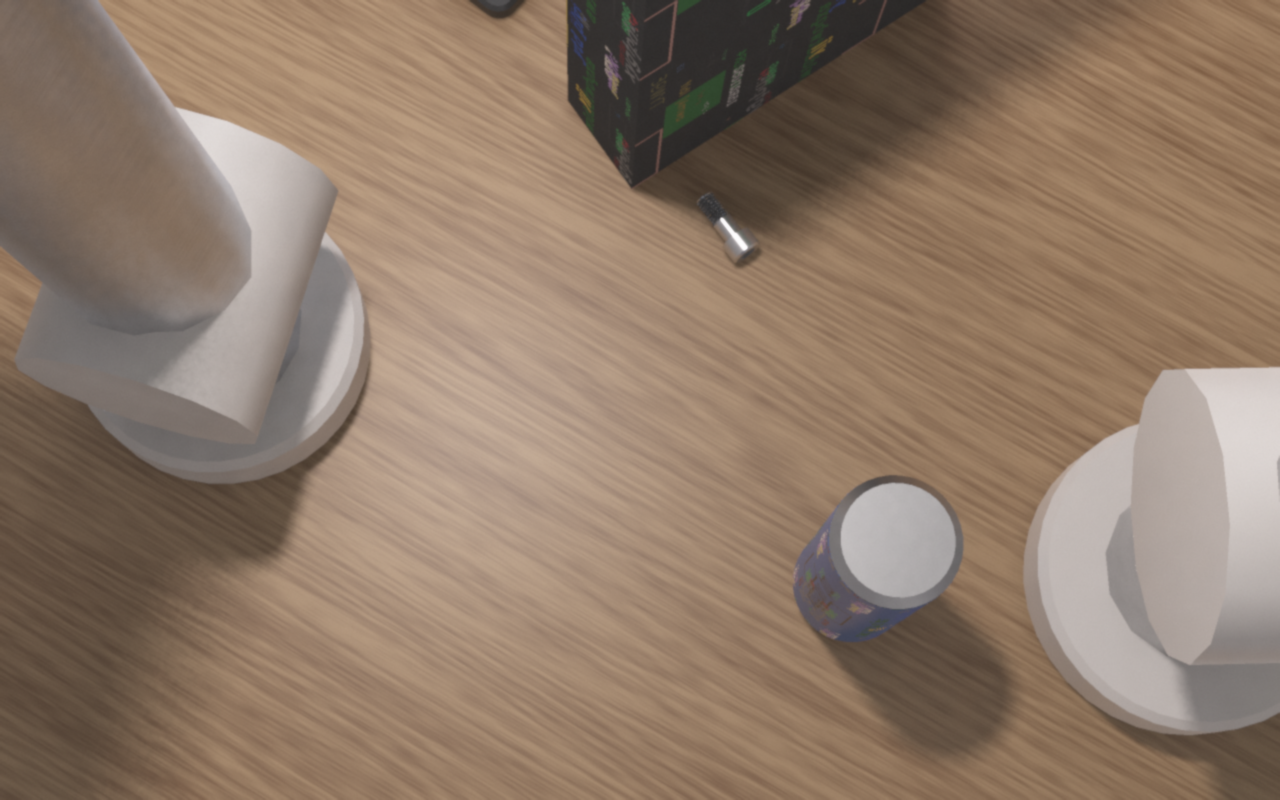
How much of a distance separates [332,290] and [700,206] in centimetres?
18.0

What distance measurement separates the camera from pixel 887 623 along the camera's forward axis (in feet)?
2.483

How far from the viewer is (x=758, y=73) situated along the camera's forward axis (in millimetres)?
841

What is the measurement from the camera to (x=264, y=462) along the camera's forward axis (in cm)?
81.1

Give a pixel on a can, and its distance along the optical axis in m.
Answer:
(878,558), 0.705 m

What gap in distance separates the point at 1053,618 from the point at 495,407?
0.272 meters

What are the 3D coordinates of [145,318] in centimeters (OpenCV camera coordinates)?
(-18.4, -3.0, 67.8)

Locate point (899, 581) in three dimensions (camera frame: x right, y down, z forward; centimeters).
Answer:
(10.1, 7.0, 70.4)

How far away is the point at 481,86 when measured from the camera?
2.917ft

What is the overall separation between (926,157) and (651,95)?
17.5 centimetres

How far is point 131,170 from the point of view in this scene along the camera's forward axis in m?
0.585

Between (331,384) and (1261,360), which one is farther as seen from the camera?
(1261,360)

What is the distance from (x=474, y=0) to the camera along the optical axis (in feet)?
2.925

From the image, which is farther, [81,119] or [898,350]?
[898,350]

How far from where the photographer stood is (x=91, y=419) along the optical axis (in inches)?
33.25

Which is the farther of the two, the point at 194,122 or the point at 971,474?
the point at 971,474

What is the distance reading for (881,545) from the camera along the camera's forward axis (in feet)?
2.318

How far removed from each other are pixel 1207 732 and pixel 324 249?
1.481ft
